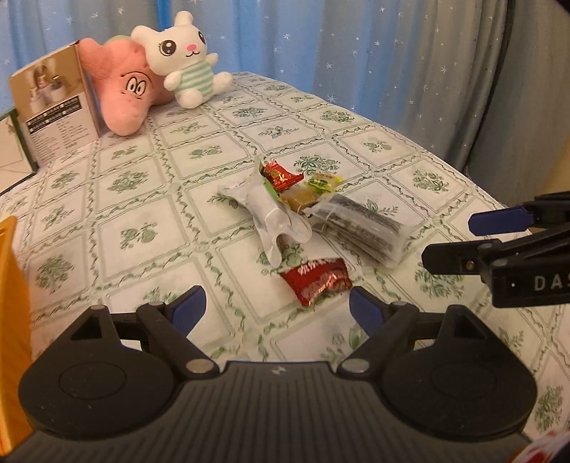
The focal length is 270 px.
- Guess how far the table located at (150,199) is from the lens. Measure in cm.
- Somewhere near 25.0 cm.
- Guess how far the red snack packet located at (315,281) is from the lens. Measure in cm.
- Somewhere near 17.3 cm.
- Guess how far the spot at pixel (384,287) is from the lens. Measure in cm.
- Somewhere near 18.4 cm.
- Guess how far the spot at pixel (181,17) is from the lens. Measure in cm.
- Somewhere near 35.2 cm.
